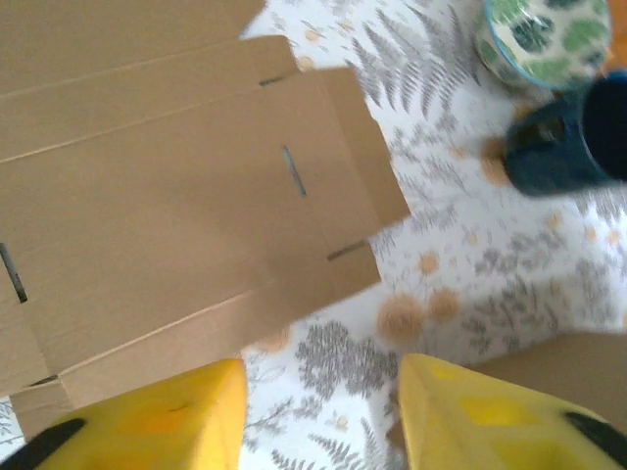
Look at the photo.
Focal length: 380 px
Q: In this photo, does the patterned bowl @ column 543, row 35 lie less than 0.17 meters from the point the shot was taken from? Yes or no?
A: no
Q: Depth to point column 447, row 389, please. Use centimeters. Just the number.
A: 7.2
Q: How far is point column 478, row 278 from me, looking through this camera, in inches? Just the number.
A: 13.2
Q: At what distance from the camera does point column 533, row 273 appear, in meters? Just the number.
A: 0.350
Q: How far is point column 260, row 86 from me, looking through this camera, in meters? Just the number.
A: 0.291
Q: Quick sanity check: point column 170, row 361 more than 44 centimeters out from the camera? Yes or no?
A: no
